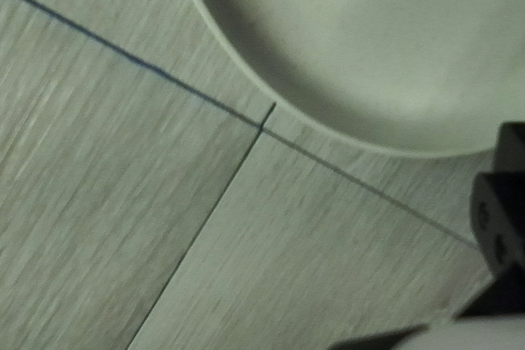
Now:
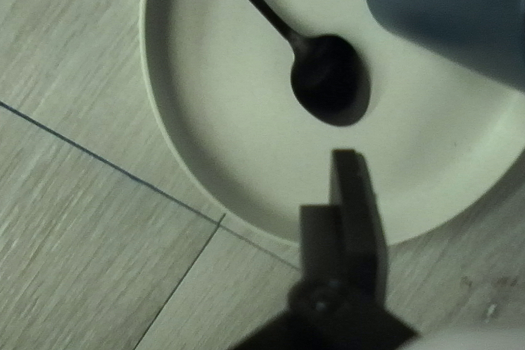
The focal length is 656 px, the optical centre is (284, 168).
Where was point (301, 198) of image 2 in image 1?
[376, 84]
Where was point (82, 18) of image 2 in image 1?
out of view
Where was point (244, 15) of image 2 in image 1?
out of view
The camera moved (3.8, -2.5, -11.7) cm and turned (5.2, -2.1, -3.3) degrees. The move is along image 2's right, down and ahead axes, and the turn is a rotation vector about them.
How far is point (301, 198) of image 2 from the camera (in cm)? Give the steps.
In image 1: (376, 84)
Lens distortion: small
Corrected for the turn = (376, 84) rotated by (-5.2, 2.1, 3.3) degrees = (403, 150)
Shift in x = 403 − 301 = 102 px
Pixels from centre = 403 − 284 = 119 px
Depth = (focal length × move right − pixels from centre × move ahead) / shift = (656 × 3.8 − 119 × (-11.7)) / 102 = (2492.8 − (-1392.3)) / 102 = 3885.1 / 102 = 38.1 cm
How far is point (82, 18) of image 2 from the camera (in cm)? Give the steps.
In image 1: out of view, so can't triangulate
Depth ≈ 31.4 cm
